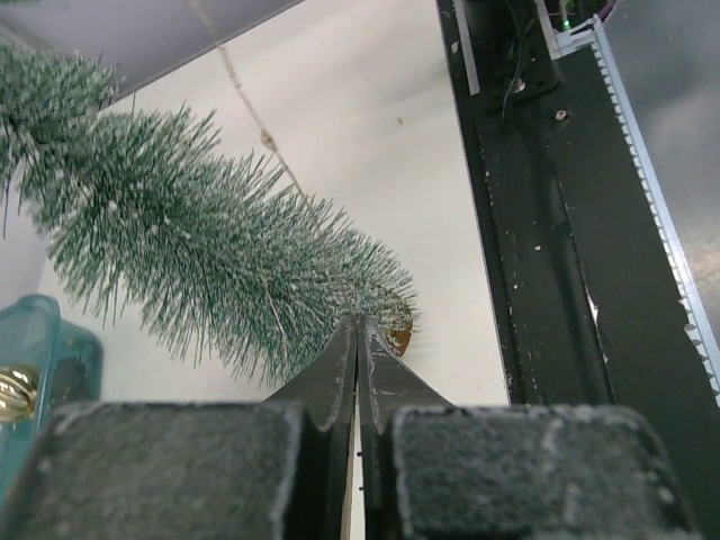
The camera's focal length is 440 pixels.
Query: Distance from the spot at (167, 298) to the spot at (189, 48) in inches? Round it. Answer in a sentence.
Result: The spot at (189, 48) and the spot at (167, 298) are 30 in apart.
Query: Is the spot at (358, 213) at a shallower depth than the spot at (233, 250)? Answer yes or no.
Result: No.
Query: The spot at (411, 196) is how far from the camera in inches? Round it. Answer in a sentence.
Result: Seen from the camera, the spot at (411, 196) lies at a depth of 18 in.
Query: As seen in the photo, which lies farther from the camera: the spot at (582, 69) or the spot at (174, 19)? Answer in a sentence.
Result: Comparing the spot at (174, 19) and the spot at (582, 69), the more distant object is the spot at (174, 19).
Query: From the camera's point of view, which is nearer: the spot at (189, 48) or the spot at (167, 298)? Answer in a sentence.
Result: Of the spot at (189, 48) and the spot at (167, 298), the shallower in depth is the spot at (167, 298).
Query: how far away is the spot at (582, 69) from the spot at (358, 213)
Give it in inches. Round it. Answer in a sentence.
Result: The 3D distance between the spot at (358, 213) and the spot at (582, 69) comes to 10 in.
